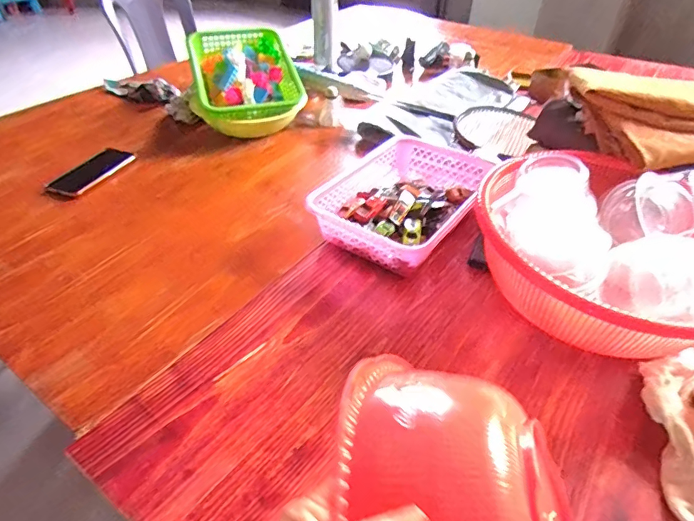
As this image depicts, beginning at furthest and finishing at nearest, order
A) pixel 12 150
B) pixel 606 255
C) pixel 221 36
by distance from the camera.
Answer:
1. pixel 221 36
2. pixel 12 150
3. pixel 606 255

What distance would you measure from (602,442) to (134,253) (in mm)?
689

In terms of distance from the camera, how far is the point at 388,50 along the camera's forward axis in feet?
4.770

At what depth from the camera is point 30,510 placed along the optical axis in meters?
1.041

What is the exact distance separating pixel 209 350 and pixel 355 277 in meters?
0.232

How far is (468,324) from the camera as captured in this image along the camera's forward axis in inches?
24.66

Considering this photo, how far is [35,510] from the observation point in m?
1.041

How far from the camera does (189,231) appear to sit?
0.773 metres

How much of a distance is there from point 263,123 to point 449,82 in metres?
0.536

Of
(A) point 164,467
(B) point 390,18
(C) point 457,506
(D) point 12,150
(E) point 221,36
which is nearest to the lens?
(C) point 457,506

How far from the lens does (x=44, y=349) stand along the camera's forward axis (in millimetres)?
592

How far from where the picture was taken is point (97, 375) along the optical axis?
22.11 inches

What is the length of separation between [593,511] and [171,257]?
25.07 inches

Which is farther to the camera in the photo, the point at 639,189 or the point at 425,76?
the point at 425,76

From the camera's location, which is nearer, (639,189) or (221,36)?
(639,189)

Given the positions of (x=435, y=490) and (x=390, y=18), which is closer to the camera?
(x=435, y=490)

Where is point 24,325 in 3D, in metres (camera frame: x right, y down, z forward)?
(-0.432, 0.088, 0.628)

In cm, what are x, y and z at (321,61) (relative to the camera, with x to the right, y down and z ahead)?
(-6.9, -53.7, 126.6)

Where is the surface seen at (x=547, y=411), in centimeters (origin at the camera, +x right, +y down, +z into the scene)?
(22.7, 17.0, 53.0)

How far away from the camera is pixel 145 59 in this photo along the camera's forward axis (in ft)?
6.697

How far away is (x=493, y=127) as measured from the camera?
1069 mm

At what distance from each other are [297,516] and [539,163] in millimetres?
564

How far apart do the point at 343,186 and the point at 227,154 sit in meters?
0.334
